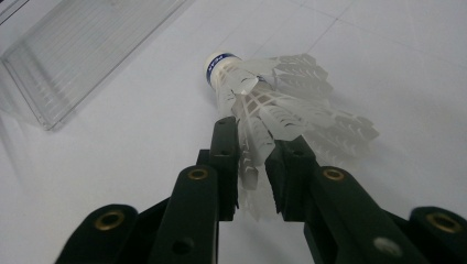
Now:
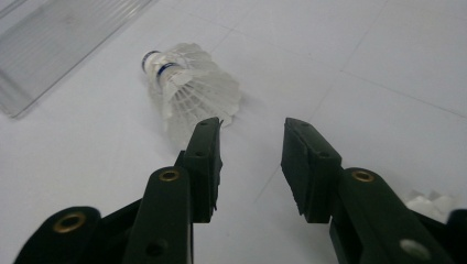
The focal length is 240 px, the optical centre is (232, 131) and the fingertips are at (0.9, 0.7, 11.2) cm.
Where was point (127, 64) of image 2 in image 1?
[183, 64]
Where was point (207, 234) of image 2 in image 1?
out of view
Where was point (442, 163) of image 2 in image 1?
out of view
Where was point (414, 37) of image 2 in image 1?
out of view
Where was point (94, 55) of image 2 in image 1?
[142, 49]
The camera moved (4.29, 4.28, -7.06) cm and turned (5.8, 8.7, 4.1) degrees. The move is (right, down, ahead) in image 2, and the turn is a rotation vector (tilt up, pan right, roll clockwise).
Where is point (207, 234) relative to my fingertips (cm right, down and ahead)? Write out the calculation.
In image 1: out of view, so can't triangulate
Depth by eye ≈ 16.3 cm
Right of the camera = (x - centre x) * depth / focal length = (207 - 232) * 16.3 / 240 = -1.7 cm
Down from the camera = (y - centre y) * depth / focal length = (234 - 131) * 16.3 / 240 = 7.0 cm
Offset = (right, down, depth) - fingertips = (-1.7, 7.0, 16.3) - (0.9, 0.7, 11.2) = (-2.6, 6.3, 5.1) cm
Between the fingers? no
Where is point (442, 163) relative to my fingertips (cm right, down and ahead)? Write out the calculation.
In image 1: out of view, so can't triangulate
Depth by eye ≈ 16.2 cm
Right of the camera = (x - centre x) * depth / focal length = (442 - 232) * 16.2 / 240 = 14.2 cm
Down from the camera = (y - centre y) * depth / focal length = (163 - 131) * 16.2 / 240 = 2.2 cm
Offset = (right, down, depth) - fingertips = (14.2, 2.2, 16.2) - (0.9, 0.7, 11.2) = (13.3, 1.5, 5.0) cm
Between the fingers? no
